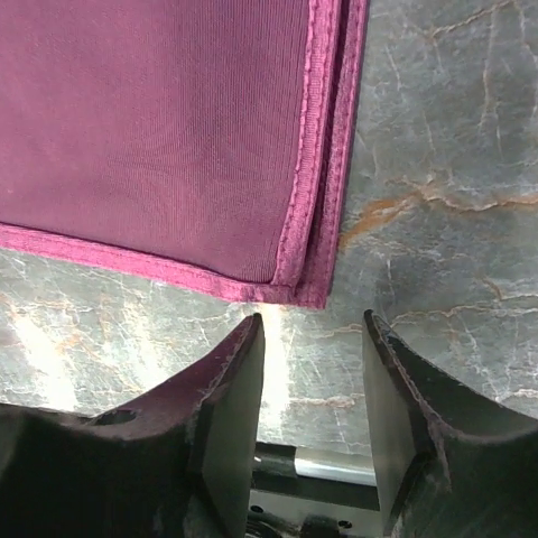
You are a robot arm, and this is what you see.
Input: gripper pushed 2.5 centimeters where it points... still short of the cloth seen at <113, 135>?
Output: yes
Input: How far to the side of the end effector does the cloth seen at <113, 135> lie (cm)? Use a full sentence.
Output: In the left-right direction, the cloth seen at <113, 135> is displaced from the claw by 5.7 centimeters to the left.
